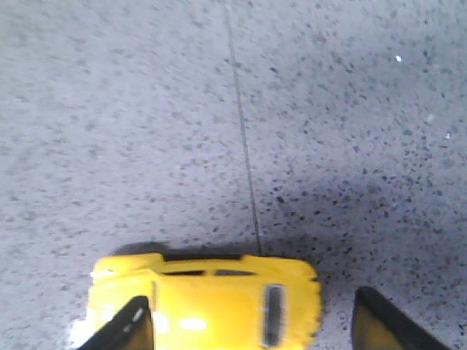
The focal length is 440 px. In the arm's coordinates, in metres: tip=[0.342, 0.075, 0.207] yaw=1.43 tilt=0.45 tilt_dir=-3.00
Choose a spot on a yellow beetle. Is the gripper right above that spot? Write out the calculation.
Yellow beetle: at (205, 310)
Spot straight below the gripper: (281, 293)
Offset right in the picture ~ -0.030 m
Offset up in the picture ~ -0.005 m
Picture right, in the arm's axes = (cos(yaw), sin(yaw)) = (cos(1.43), sin(1.43)) = (0.140, 0.990)
Picture up, in the arm's axes = (-sin(yaw), cos(yaw)) = (-0.990, 0.140)
Move = offset right * picture right + offset up * picture up = -0.030 * (0.140, 0.990) + (-0.005) * (-0.990, 0.140) = (0.001, -0.030) m
Target = tip + move = (0.342, 0.075) + (0.001, -0.030) = (0.343, 0.045) m
Distance to move = sqrt(0.001**2 + (-0.030)**2) = 0.030 m
Lined up (within 0.02 m)? 0.030 >= 0.02, so no
